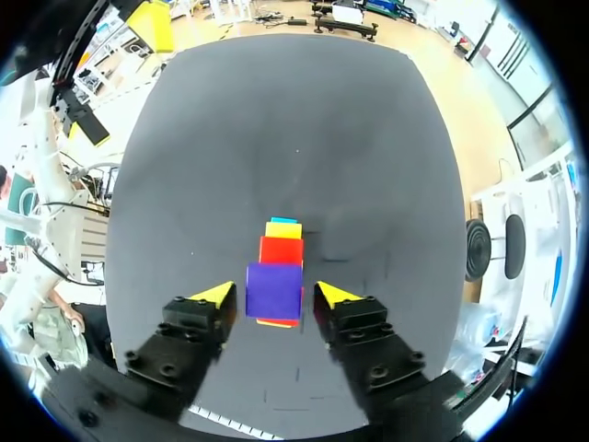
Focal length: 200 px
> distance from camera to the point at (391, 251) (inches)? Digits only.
9
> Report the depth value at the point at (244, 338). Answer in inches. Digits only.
9
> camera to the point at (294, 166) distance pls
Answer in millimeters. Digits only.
267
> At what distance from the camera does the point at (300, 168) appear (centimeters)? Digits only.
27
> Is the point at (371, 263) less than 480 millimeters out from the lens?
Yep
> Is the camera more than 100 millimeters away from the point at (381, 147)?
Yep
